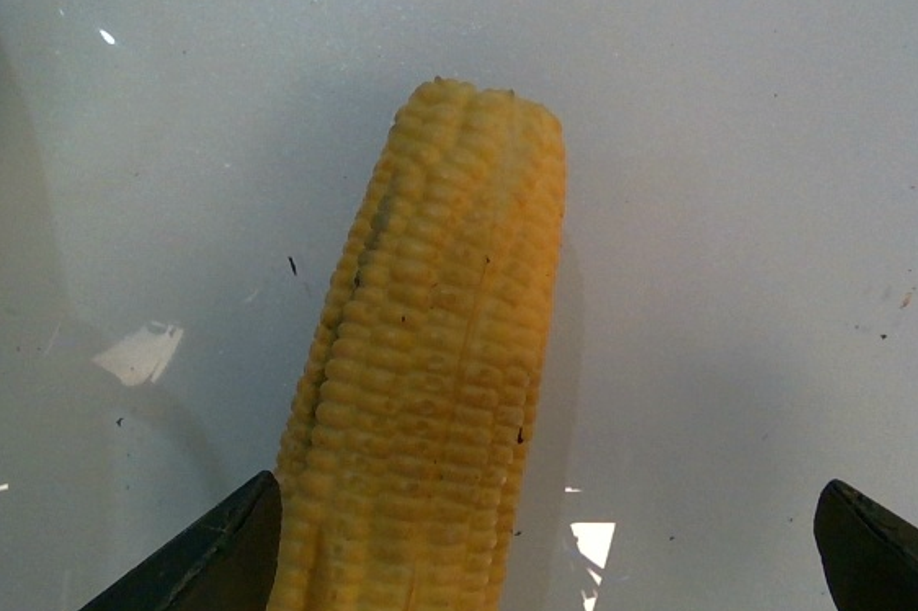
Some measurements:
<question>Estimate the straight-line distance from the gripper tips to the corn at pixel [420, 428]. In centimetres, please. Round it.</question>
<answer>3cm</answer>
